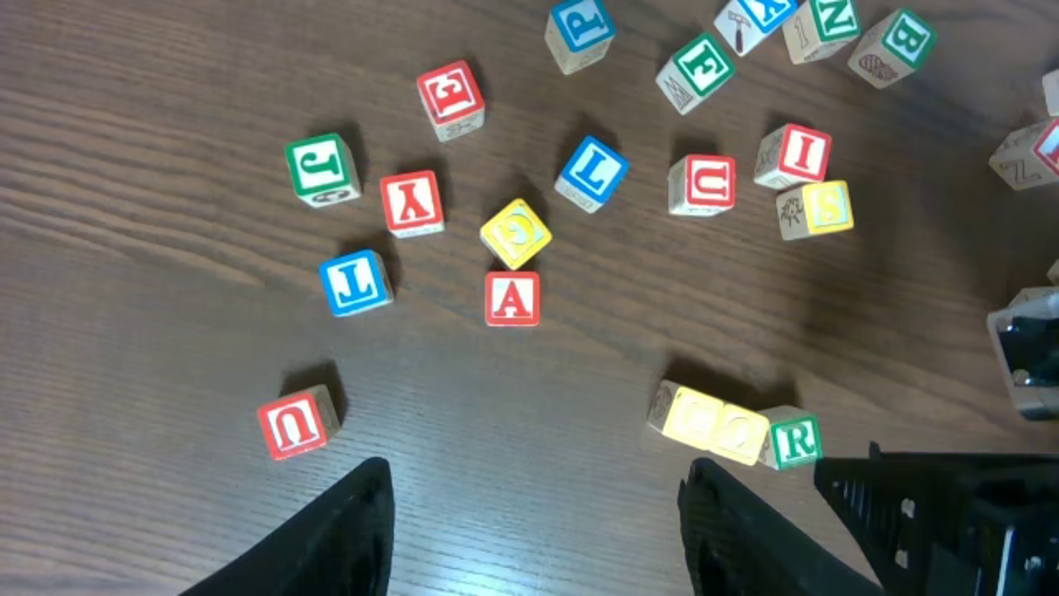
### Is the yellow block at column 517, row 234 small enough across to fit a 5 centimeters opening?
yes

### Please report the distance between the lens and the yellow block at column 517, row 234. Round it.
12 inches

